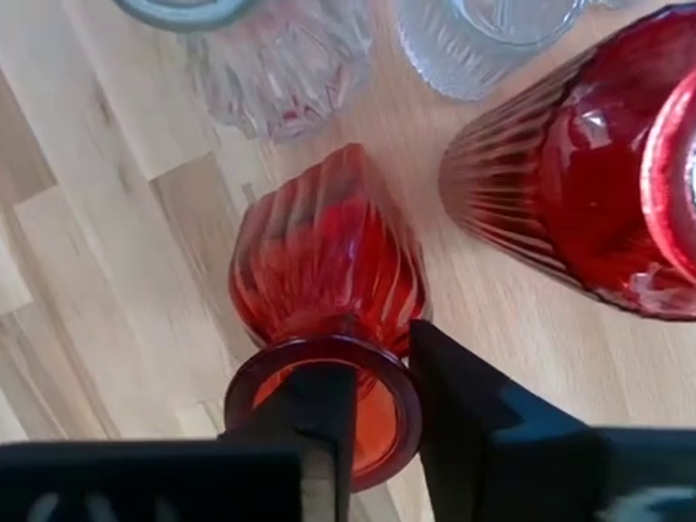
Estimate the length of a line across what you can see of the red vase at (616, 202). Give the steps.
Physical size ≈ 4.3 cm
Edge pixels: (616, 34), (616, 305)
Apparent size = 305 - 34 = 271 px
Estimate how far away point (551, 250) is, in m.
0.081
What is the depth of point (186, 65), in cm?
23.0
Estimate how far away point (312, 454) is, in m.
0.044
